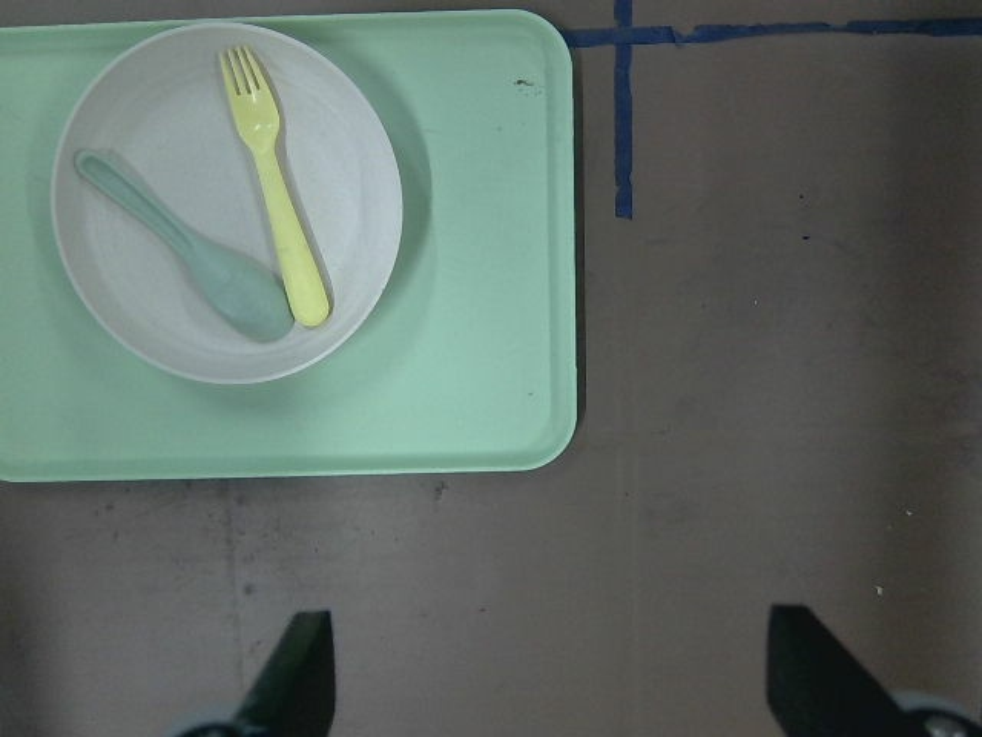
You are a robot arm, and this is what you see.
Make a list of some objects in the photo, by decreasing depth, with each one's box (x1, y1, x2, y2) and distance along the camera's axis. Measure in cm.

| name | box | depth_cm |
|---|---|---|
| light green tray | [0, 11, 577, 481] | 43.5 |
| green spoon | [74, 149, 295, 342] | 42.5 |
| blue tape | [563, 0, 982, 220] | 41.3 |
| white plate | [51, 21, 402, 384] | 41.3 |
| yellow fork | [219, 46, 331, 327] | 40.8 |

